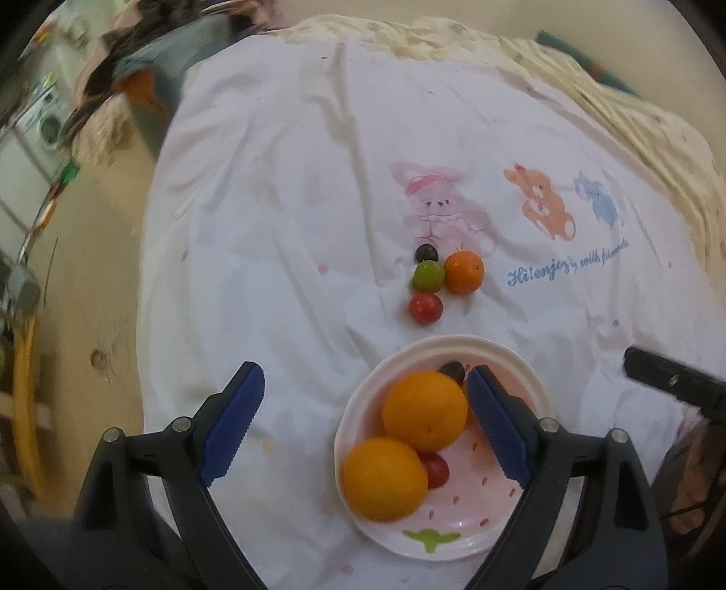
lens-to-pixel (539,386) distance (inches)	8.2
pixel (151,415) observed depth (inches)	7.1
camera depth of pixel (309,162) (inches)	12.4
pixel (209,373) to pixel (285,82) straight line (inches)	20.0
